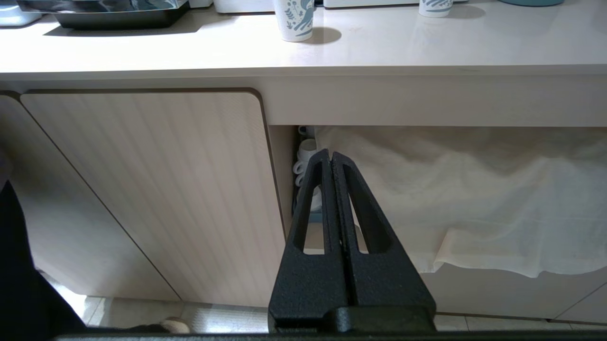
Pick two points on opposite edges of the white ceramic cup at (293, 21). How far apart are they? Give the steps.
Actual size ~ 5.3 cm
Opposite edges: (278, 21), (312, 21)
Size in the image = 312 - 278 = 34 px
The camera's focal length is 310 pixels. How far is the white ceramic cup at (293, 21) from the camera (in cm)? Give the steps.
Depth = focal length * actual size / size in the image = 310 * 5.3 / 34 = 48.3 cm
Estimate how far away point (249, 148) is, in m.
0.55
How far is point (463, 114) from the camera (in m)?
0.48
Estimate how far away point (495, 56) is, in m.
0.43
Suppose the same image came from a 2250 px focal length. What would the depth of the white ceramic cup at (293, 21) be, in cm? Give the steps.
Depth = focal length * actual size / size in the image = 2250 * 5.3 / 34 = 350.7 cm
